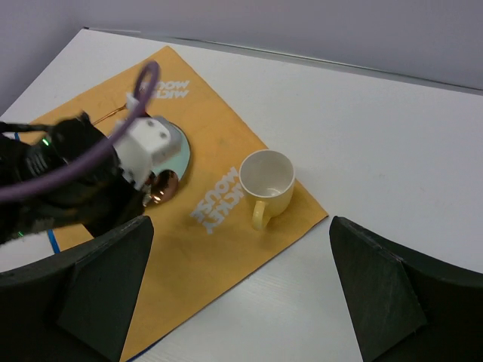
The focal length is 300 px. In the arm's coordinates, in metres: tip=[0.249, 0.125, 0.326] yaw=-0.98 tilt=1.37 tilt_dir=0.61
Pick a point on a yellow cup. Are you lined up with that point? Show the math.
Yellow cup: at (269, 185)
Where the gripper would land, going straight down: (267, 304)
Gap right in the picture ≈ 0.012 m
Gap up in the picture ≈ 0.188 m
Picture right, in the arm's axes = (cos(yaw), sin(yaw)) = (cos(-0.98), sin(-0.98)) = (0.557, -0.830)
Picture up, in the arm's axes = (-sin(yaw), cos(yaw)) = (0.830, 0.557)
Move = gap right × picture right + gap up × picture up = 0.012 × (0.557, -0.830) + 0.188 × (0.830, 0.557) = (0.163, 0.095) m
Target = tip + move = (0.249, 0.125) + (0.163, 0.095) = (0.412, 0.220) m
Length of the move = √(0.163² + 0.095²) = 0.189 m
Lined up (within 0.02 m)? 0.189 ≥ 0.02, so no
